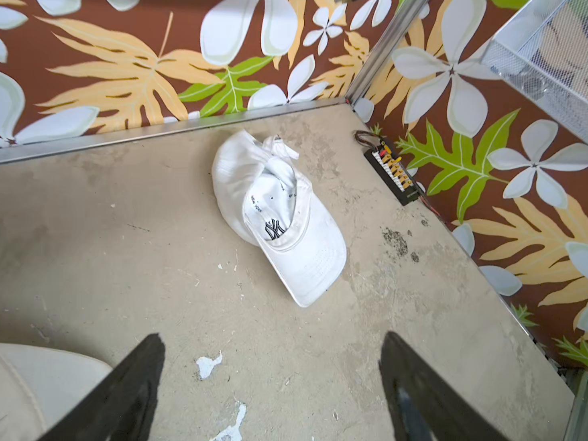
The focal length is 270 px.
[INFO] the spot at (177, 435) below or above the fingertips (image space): below
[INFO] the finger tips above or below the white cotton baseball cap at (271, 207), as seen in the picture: below
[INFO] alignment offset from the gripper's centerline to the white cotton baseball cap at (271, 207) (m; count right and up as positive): -0.01, -0.13
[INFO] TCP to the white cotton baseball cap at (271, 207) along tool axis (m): 0.33
